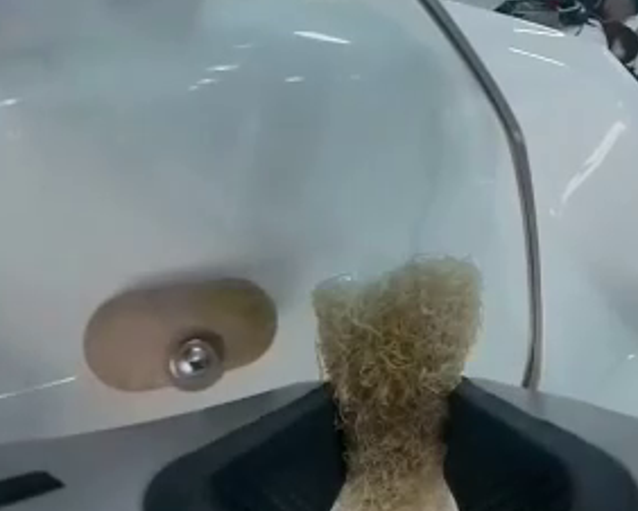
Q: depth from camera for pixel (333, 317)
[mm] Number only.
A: 103
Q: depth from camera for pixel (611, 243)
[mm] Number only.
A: 219
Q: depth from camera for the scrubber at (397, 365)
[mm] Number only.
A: 90
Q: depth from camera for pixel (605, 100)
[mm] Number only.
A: 192
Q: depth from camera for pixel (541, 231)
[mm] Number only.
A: 221
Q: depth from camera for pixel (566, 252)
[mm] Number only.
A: 226
